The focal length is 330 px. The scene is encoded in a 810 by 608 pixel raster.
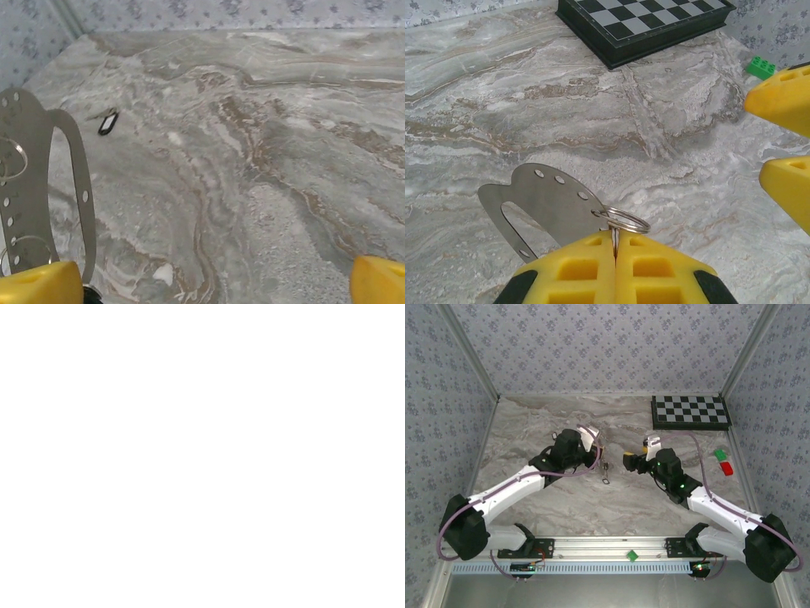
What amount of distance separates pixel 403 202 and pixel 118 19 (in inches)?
26.97

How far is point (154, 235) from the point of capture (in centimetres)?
33.7

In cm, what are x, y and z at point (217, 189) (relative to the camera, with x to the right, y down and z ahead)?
(1.6, 4.0, 35.3)

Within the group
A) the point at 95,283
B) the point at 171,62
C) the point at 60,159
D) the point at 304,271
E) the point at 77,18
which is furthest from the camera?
the point at 77,18

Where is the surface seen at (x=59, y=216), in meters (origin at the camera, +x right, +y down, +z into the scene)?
(-0.170, 0.077, 0.397)

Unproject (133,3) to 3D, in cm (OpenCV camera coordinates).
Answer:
(-14.5, -30.9, 69.0)

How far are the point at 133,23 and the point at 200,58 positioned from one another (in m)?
0.272

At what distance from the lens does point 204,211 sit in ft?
1.110

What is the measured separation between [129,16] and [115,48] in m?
0.099

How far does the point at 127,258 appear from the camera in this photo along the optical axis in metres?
0.329

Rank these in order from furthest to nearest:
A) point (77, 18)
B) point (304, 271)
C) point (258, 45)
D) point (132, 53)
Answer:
1. point (77, 18)
2. point (132, 53)
3. point (258, 45)
4. point (304, 271)

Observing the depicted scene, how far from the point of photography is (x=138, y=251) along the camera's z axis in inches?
12.99

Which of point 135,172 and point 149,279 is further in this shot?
point 135,172

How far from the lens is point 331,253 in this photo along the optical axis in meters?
0.271

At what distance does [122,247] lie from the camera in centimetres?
33.9

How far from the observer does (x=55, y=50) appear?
0.797 meters

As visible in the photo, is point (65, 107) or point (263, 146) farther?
point (65, 107)

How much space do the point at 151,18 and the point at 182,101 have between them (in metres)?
0.309

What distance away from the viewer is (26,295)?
7.2cm

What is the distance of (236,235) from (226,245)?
13 millimetres

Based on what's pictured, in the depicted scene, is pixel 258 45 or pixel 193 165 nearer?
pixel 193 165

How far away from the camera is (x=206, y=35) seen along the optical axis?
599mm

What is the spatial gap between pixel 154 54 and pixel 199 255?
1.357 ft
